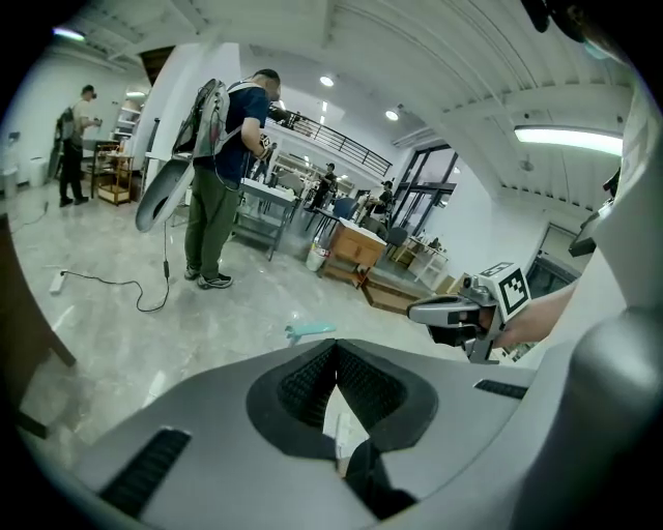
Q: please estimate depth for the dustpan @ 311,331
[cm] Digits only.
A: 31.0
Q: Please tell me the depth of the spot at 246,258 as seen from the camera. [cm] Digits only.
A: 161.3
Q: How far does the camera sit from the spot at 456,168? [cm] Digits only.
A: 361.4
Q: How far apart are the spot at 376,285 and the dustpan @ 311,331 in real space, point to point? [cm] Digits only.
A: 204.5
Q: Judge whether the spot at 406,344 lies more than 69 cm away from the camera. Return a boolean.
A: true
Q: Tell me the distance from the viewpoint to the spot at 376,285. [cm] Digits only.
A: 223.1
